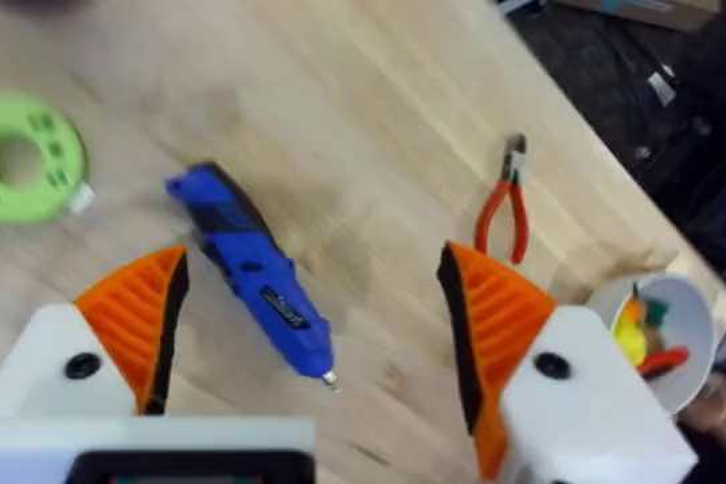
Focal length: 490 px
How much is the width of the blue screwdriver? Around 5.2 cm, I'd say.
What is the depth value of the blue screwdriver? Looks like 38.7 cm.
